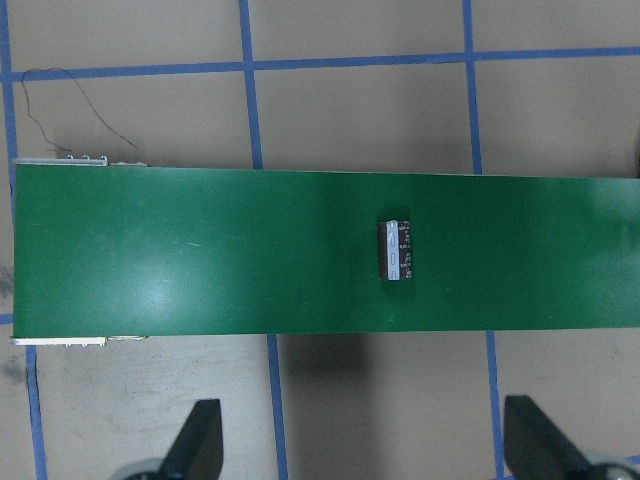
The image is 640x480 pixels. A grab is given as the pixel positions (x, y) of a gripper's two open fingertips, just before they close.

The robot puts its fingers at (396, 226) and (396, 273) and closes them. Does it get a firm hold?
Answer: No

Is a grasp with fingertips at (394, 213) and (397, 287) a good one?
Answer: Yes

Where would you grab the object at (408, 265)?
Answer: [[370, 250], [419, 249]]

